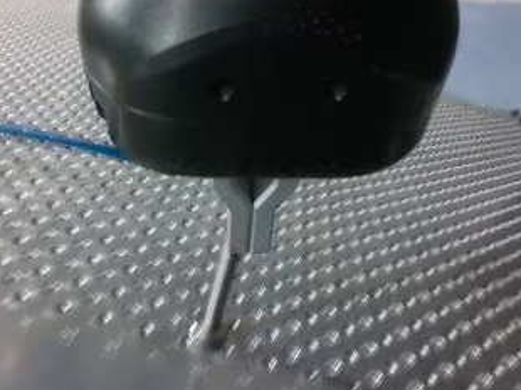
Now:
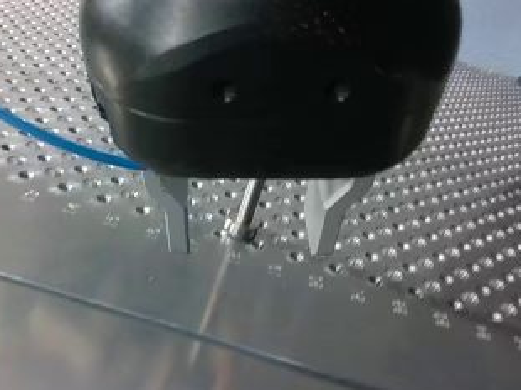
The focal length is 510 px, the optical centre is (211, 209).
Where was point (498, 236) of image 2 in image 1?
[487, 317]
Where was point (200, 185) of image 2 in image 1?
[169, 279]
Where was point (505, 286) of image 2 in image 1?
[493, 381]
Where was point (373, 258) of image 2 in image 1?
[351, 359]
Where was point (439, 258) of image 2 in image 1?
[422, 351]
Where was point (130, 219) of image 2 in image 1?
[89, 331]
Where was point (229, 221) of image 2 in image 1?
[196, 325]
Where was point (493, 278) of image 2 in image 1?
[481, 371]
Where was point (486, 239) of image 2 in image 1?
[474, 322]
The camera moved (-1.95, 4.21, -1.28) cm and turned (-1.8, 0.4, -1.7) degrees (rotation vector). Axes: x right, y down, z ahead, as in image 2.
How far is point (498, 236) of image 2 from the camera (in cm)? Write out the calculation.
In image 1: (487, 317)
Lens distortion: small
Corrected for the turn = (487, 317) rotated by (1.8, -0.4, 1.7) degrees = (478, 308)
Shift in y = 308 − 236 = 72 px
Pixels from centre = 308 − 209 = 99 px
Depth = (focal length × move down − pixels from centre × move ahead) / shift = (510 × 4.21 − 99 × (-1.28)) / 72 = (2147.1 − (-126.72)) / 72 = 2273.82 / 72 = 31.6 cm
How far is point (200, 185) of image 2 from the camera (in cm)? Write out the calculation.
In image 1: (169, 279)
Lens distortion: small
Corrected for the turn = (169, 279) rotated by (1.8, -0.4, 1.7) degrees = (164, 261)
Shift in y = 261 − 185 = 76 px
Pixels from centre = 261 − 209 = 52 px
Depth = (focal length × move down − pixels from centre × move ahead) / shift = (510 × 4.21 − 52 × (-1.28)) / 76 = (2147.1 − (-66.56)) / 76 = 2213.66 / 76 = 29.1 cm
